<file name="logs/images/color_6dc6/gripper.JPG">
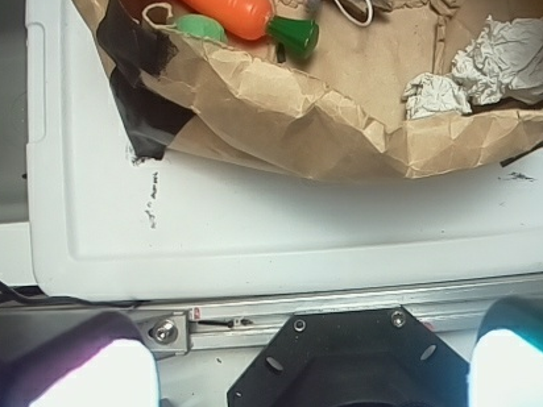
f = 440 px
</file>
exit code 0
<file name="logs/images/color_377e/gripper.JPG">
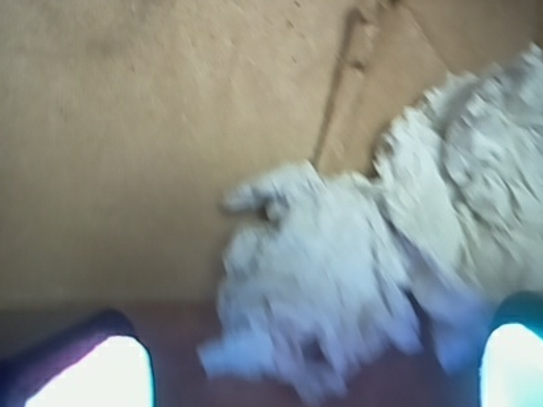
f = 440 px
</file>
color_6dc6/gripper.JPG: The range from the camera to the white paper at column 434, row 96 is 263 mm.
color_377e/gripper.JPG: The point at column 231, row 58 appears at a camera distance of 98 mm.
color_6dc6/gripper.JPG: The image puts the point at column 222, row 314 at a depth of 286 mm.
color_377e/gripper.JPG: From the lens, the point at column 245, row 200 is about 100 mm away.
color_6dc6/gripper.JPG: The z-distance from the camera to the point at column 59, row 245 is 292 mm.
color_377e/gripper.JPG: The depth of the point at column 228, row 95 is 99 mm.
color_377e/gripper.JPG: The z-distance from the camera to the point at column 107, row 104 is 95 mm.
